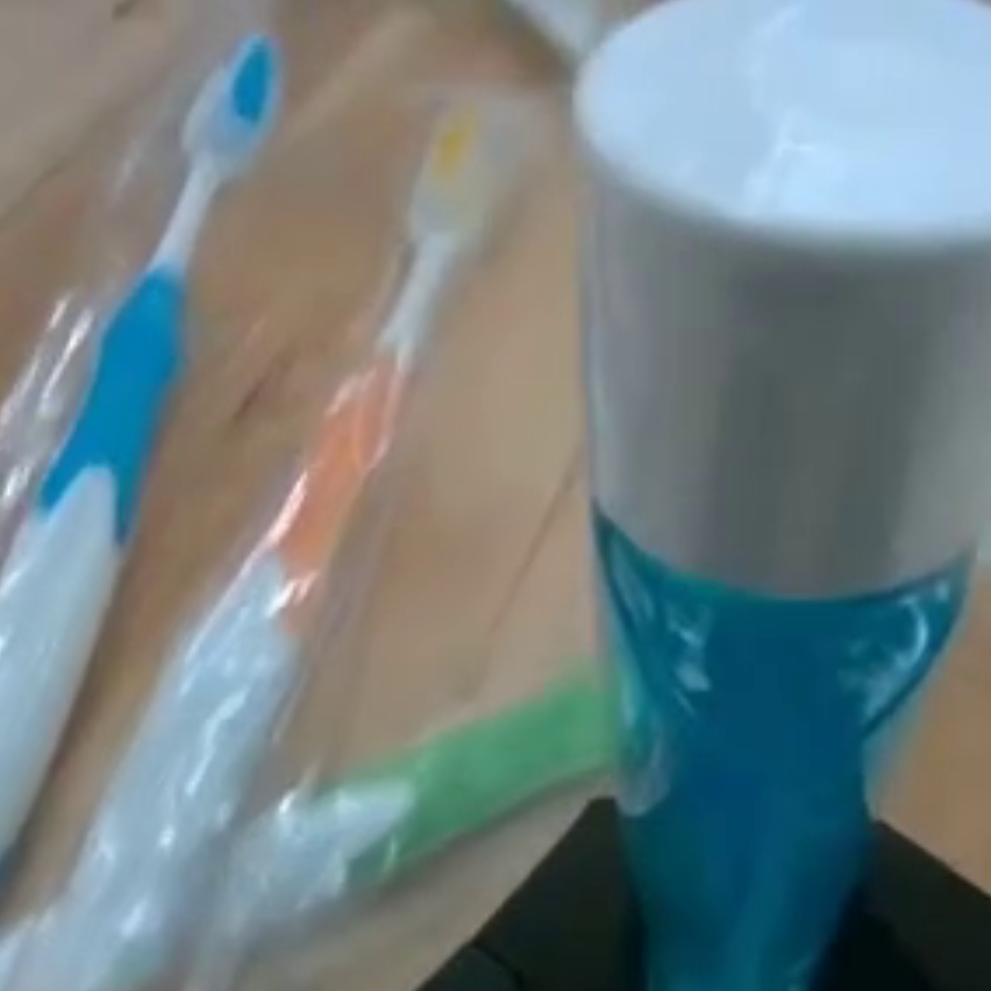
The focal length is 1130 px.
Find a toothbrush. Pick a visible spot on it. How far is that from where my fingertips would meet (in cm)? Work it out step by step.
Where the fingertips would meet: pixel (726, 829), depth ≈ 11.0 cm
Toothbrush: pixel (36, 626), depth ≈ 14.8 cm
Forward = object depth − fingertip depth = 14.8 − 11.0 = 3.8 cm
Right of the fingertips ≈ -8.7 cm
Down from the fingertips ≈ -2.0 cm
Straight-line distance = √(forward² + right² + down²) = √(3.8² + (-8.7)² + (-2.0)²) = 9.7 cm
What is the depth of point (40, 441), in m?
0.174
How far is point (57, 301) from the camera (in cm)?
19.4
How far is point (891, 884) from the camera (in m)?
0.084
